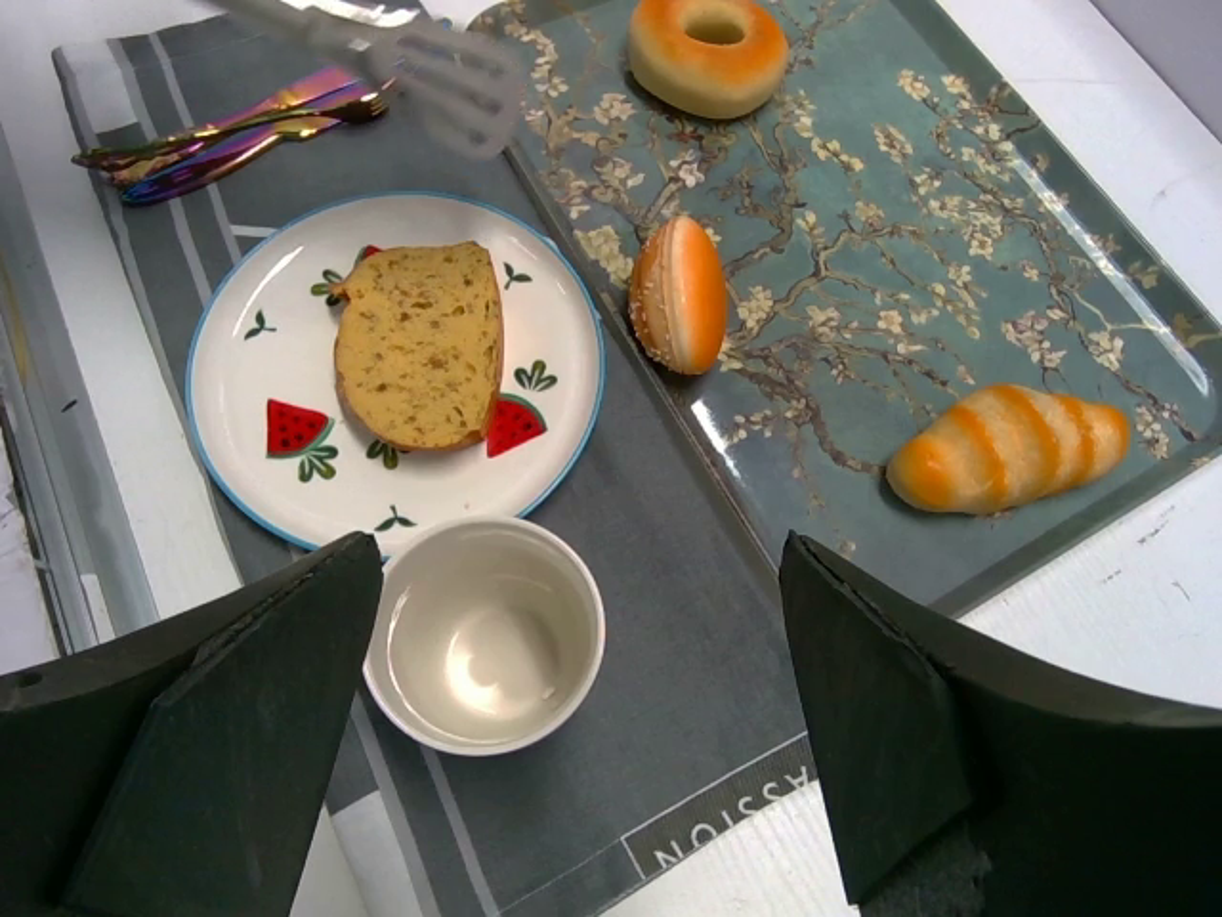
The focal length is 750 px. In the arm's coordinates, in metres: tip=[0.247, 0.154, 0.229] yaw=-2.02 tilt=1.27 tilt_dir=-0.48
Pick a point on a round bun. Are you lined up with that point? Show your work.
Round bun: at (711, 58)
Spot straight below the gripper: (557, 673)
Error right in the image ≈ 0.078 m
Error up in the image ≈ 0.343 m
Image right, in the arm's axes = (cos(yaw), sin(yaw)) = (cos(-2.02), sin(-2.02)) = (-0.434, -0.901)
Image up, in the arm's axes = (-sin(yaw), cos(yaw)) = (0.901, -0.434)
Move = error right × image right + error up × image up = 0.078 × (-0.434, -0.901) + 0.343 × (0.901, -0.434) = (0.275, -0.219) m
Target = tip + move = (0.247, 0.154) + (0.275, -0.219) = (0.522, -0.065) m
Distance to move = √(0.275² + (-0.219)²) = 0.352 m
Lined up (within 0.02 m)? 0.352 ≥ 0.02, so no
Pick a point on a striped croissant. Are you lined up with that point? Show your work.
Striped croissant: at (1012, 447)
Spot straight below the gripper: (557, 673)
Error right in the image ≈ 0.218 m
Error up in the image ≈ 0.105 m
Image right, in the arm's axes = (cos(yaw), sin(yaw)) = (cos(-2.02), sin(-2.02)) = (-0.434, -0.901)
Image up, in the arm's axes = (-sin(yaw), cos(yaw)) = (0.901, -0.434)
Move = error right × image right + error up × image up = 0.218 × (-0.434, -0.901) + 0.105 × (0.901, -0.434) = (0.000, -0.242) m
Target = tip + move = (0.247, 0.154) + (0.000, -0.242) = (0.247, -0.088) m
Distance to move = √(0.000² + (-0.242)²) = 0.242 m
Lined up (within 0.02 m)? 0.242 ≥ 0.02, so no
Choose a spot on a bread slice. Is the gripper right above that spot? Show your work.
Bread slice: at (422, 333)
Spot straight below the gripper: (557, 673)
Error right in the image ≈ -0.071 m
Error up in the image ≈ 0.159 m
Image right, in the arm's axes = (cos(yaw), sin(yaw)) = (cos(-2.02), sin(-2.02)) = (-0.434, -0.901)
Image up, in the arm's axes = (-sin(yaw), cos(yaw)) = (0.901, -0.434)
Move = error right × image right + error up × image up = -0.071 × (-0.434, -0.901) + 0.159 × (0.901, -0.434) = (0.174, -0.005) m
Target = tip + move = (0.247, 0.154) + (0.174, -0.005) = (0.421, 0.149) m
Distance to move = √(0.174² + (-0.005)²) = 0.174 m
Lined up (within 0.02 m)? 0.174 ≥ 0.02, so no
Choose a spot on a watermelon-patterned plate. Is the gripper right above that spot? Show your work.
Watermelon-patterned plate: at (298, 463)
Spot straight below the gripper: (557, 673)
Error right in the image ≈ -0.129 m
Error up in the image ≈ 0.098 m
Image right, in the arm's axes = (cos(yaw), sin(yaw)) = (cos(-2.02), sin(-2.02)) = (-0.434, -0.901)
Image up, in the arm's axes = (-sin(yaw), cos(yaw)) = (0.901, -0.434)
Move = error right × image right + error up × image up = -0.129 × (-0.434, -0.901) + 0.098 × (0.901, -0.434) = (0.144, 0.074) m
Target = tip + move = (0.247, 0.154) + (0.144, 0.074) = (0.391, 0.228) m
Distance to move = √(0.144² + 0.074²) = 0.162 m
Lined up (within 0.02 m)? 0.162 ≥ 0.02, so no
